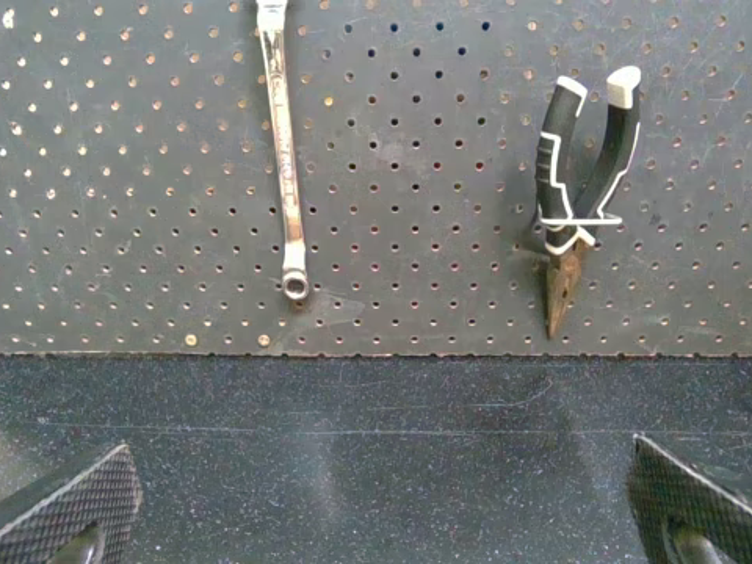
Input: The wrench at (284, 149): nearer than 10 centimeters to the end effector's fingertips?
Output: No.
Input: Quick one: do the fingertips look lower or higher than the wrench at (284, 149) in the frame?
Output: Lower.
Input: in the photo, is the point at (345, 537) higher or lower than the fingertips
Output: Lower.
